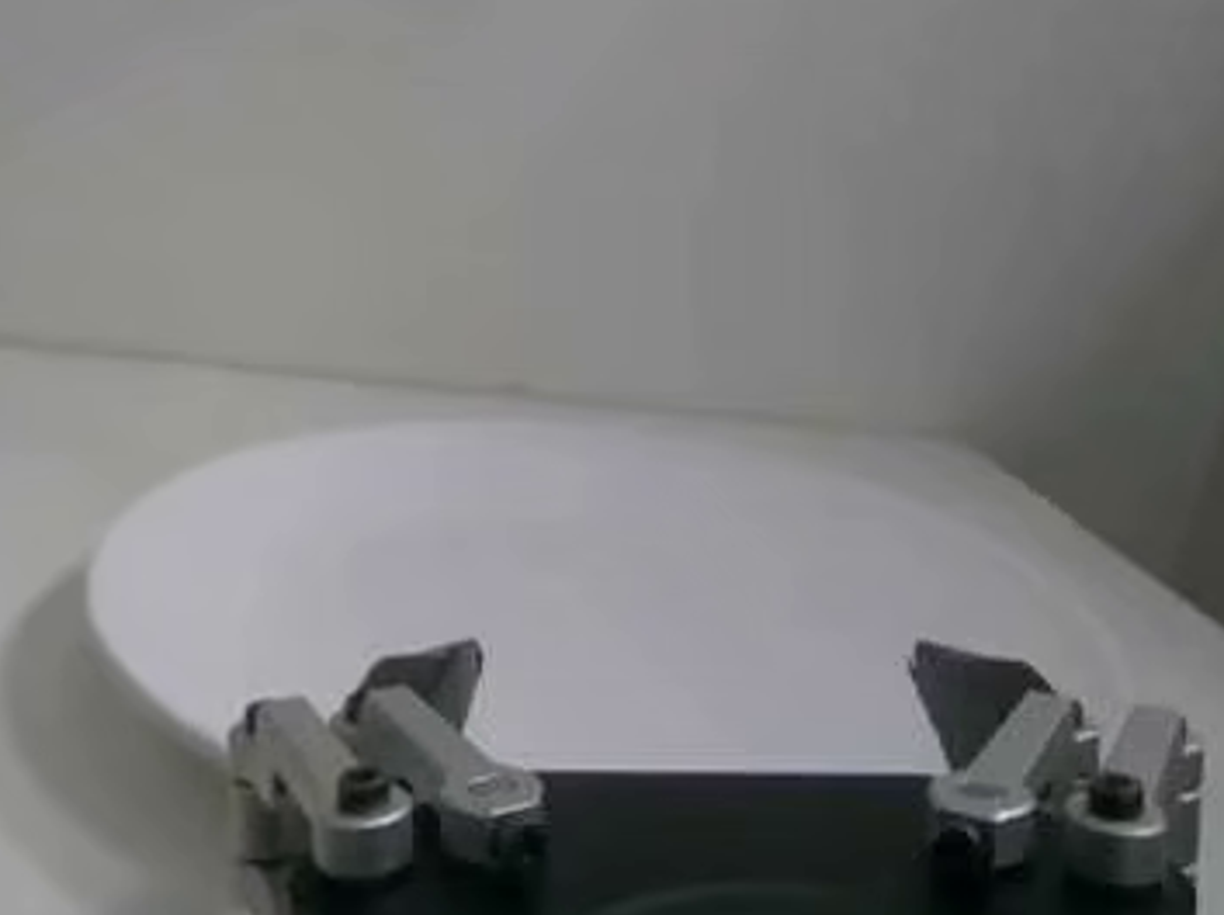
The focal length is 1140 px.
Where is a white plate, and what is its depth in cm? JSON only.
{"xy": [698, 587], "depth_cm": 41.6}
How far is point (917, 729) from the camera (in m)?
0.335
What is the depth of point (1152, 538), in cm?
75.9
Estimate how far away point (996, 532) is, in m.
0.553
